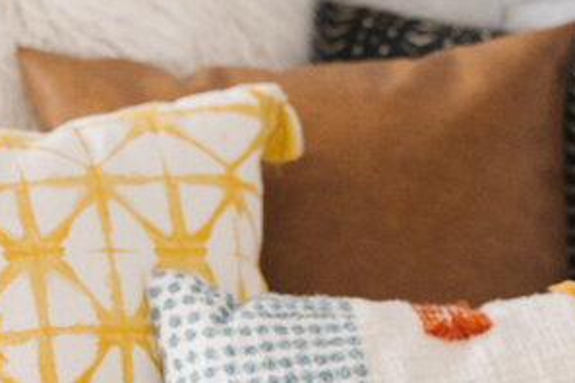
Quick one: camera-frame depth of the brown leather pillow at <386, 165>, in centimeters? around 208.7 centimeters
